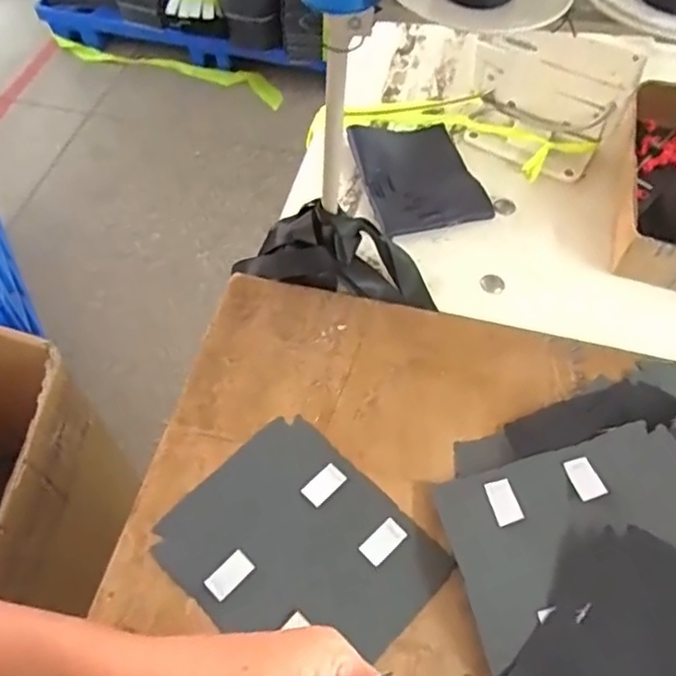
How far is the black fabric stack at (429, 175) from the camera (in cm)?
73.4
